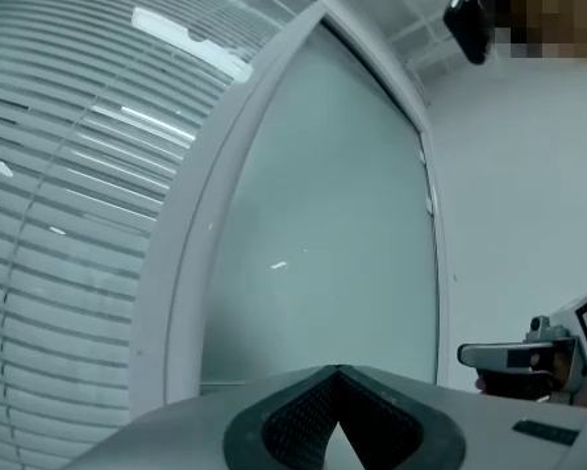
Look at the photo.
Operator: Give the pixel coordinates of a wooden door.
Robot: no wooden door in this image
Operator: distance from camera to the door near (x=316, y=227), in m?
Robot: 0.45 m
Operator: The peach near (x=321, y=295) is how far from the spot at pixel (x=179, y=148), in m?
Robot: can't see any peach
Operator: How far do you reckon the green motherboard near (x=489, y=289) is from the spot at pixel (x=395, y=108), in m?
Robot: green motherboard not visible
